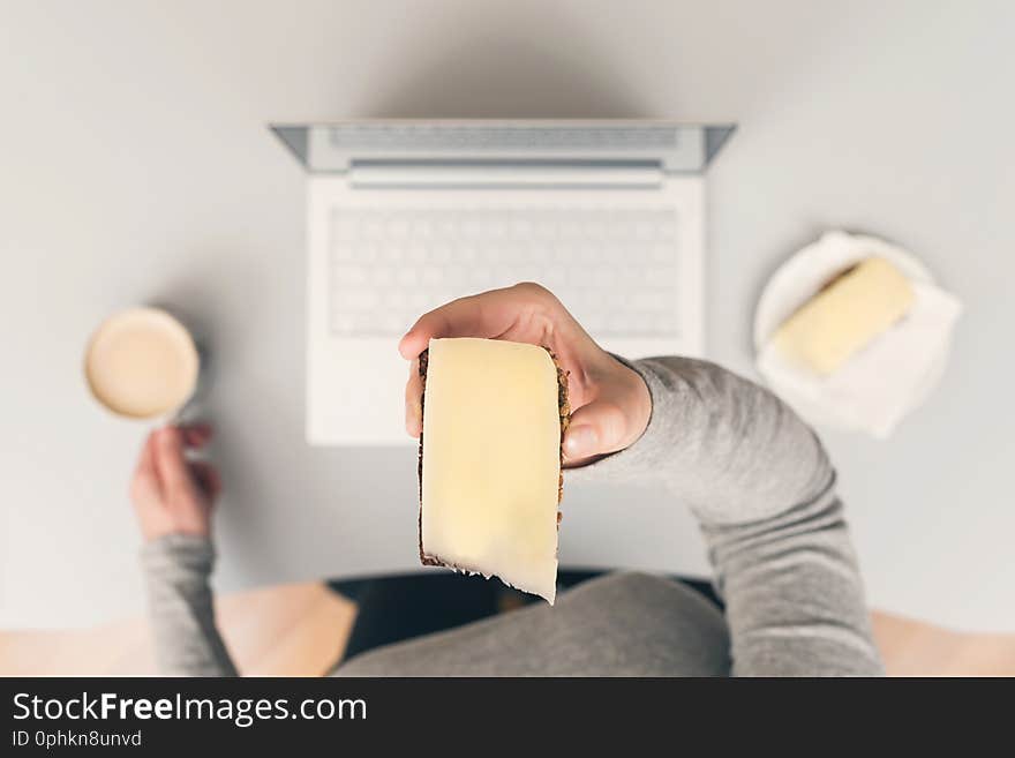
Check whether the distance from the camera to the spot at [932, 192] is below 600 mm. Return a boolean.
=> False
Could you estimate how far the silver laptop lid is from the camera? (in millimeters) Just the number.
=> 787
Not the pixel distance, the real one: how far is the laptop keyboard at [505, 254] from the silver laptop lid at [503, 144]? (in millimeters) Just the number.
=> 83
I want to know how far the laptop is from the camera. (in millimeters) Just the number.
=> 805
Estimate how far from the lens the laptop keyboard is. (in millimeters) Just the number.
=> 806
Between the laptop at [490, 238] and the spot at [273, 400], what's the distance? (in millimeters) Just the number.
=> 226
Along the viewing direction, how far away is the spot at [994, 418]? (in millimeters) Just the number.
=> 838
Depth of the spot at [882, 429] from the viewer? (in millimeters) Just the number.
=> 811
